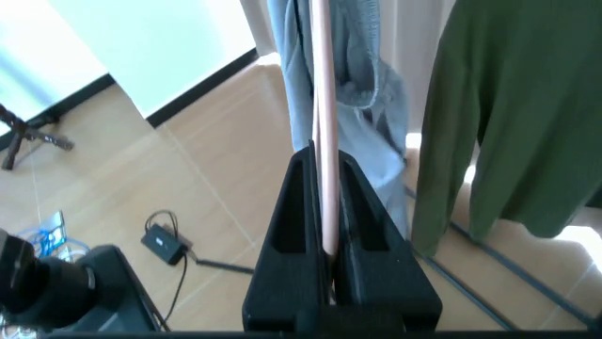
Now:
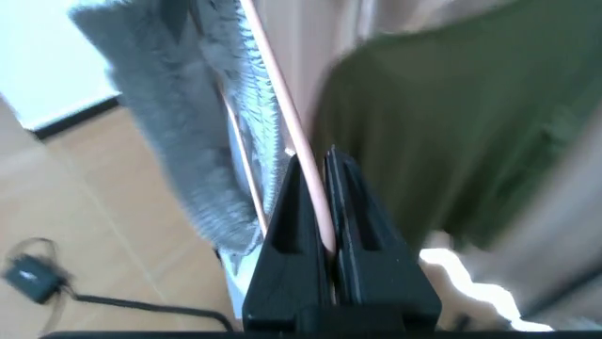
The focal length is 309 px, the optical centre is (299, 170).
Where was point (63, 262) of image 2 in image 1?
[184, 231]
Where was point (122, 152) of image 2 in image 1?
[221, 131]
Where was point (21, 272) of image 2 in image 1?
[156, 239]
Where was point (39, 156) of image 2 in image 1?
[155, 141]
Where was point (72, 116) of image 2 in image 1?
[177, 102]
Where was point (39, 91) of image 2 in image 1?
[150, 83]
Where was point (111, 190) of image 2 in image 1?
[215, 167]
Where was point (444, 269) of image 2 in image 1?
[586, 245]
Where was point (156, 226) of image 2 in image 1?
[257, 199]
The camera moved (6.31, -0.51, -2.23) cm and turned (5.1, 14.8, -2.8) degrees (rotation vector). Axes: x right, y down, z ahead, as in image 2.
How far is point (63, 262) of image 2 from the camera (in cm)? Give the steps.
In image 1: (184, 231)
Lens distortion: small
Without the rotation = (184, 231) rotated by (-5.1, -14.8, 2.8) degrees = (72, 263)
Shift in x = 72 - 63 = 9 px, too small to triangulate
Depth ≈ 121.3 cm
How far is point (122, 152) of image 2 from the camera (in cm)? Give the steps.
In image 1: (221, 131)
Lens distortion: small
Without the rotation = (221, 131) rotated by (-5.1, -14.8, 2.8) degrees = (131, 150)
Shift in x = 131 - 122 = 9 px, too small to triangulate
Depth ≈ 156.9 cm
